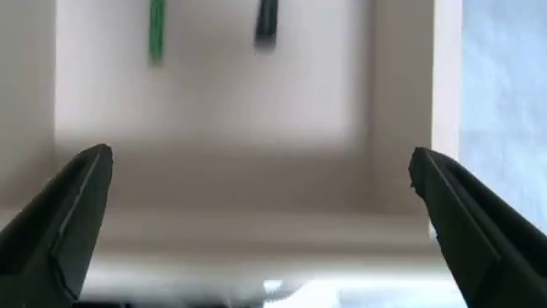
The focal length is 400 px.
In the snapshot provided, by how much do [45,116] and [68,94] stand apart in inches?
1.34

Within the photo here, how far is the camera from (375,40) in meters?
0.413

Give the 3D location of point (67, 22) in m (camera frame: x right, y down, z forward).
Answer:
(-0.212, -0.136, 0.391)

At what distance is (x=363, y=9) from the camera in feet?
1.374

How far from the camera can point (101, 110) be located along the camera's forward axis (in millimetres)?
397

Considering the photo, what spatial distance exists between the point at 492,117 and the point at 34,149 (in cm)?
79.6

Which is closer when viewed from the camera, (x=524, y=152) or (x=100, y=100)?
(x=100, y=100)

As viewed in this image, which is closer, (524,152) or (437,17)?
(437,17)

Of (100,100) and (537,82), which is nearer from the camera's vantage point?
(100,100)

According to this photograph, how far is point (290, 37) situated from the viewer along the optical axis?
414 mm

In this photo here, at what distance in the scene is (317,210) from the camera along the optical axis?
1.320 ft

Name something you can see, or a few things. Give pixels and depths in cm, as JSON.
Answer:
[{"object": "chopsticks", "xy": [156, 10], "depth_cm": 39.9}]

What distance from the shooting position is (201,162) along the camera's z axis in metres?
0.401

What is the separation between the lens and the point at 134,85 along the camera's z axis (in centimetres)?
40.1

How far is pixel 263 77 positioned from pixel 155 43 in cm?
11.6

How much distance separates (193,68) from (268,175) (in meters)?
0.135

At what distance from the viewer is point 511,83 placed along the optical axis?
81.5 cm

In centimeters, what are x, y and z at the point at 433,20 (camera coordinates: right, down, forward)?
(11.7, -10.0, 31.0)
